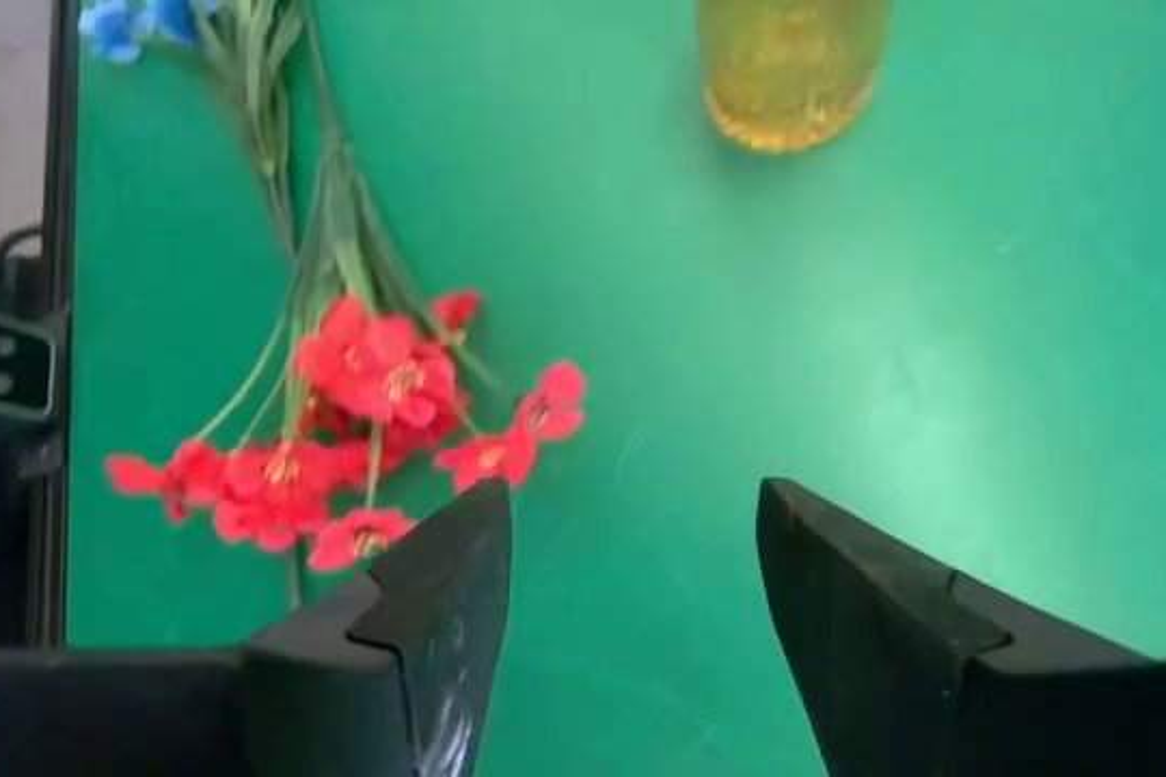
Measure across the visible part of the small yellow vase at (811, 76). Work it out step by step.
True size ~ 5.6 cm
Edges: (707, 76), (873, 76)
Size in pixels = 873 - 707 = 166 px
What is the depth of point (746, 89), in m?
0.23
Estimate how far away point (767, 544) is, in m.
0.10
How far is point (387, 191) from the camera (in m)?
0.31
